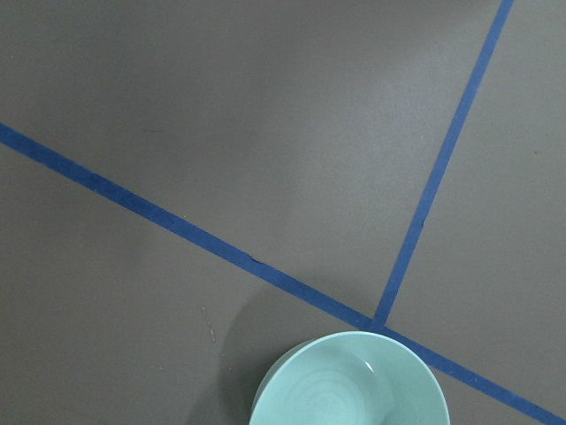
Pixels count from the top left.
[request] I'd like the distance from the camera to the surface at (269, 145). (in centimetres) Answer in JSON.
[reply] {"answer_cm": 27.5}
[request] The surface at (458, 261) or the surface at (68, 193): which one is nearer the camera? Answer in JSON.
[reply] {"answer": "surface at (68, 193)"}
[request] Camera-to-surface at (531, 121) range? (in centimetres) Answer in JSON.
[reply] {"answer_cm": 33.0}
[request] How much distance separates the camera from the surface at (375, 148)? (in centimetres) Answer in JSON.
[reply] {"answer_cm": 29.4}
[request] Depth of the surface at (95, 408) from the viewer? (in centimetres) Answer in JSON.
[reply] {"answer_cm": 23.4}
